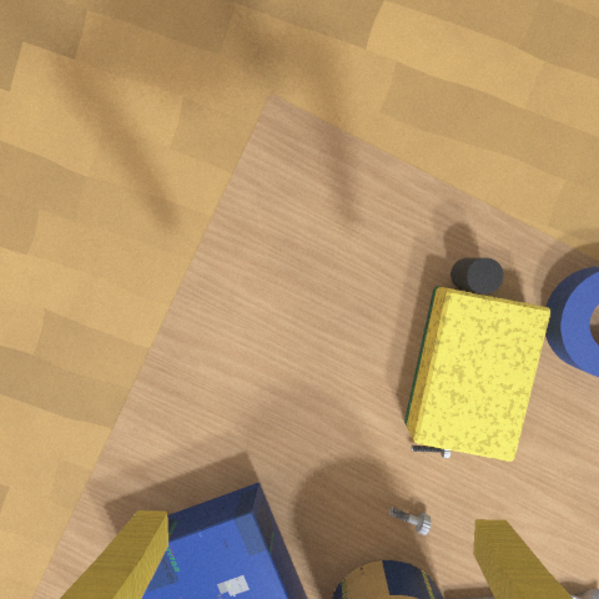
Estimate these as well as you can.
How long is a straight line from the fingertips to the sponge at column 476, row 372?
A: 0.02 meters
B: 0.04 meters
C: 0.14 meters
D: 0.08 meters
C: 0.14 meters
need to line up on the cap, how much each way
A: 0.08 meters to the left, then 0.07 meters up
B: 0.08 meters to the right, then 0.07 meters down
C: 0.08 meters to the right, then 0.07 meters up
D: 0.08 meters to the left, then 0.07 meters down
C: 0.08 meters to the right, then 0.07 meters up
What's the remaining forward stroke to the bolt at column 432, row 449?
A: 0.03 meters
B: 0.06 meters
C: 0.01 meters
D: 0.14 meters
D: 0.14 meters
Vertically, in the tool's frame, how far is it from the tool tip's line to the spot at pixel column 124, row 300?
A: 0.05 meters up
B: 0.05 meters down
A: 0.05 meters up
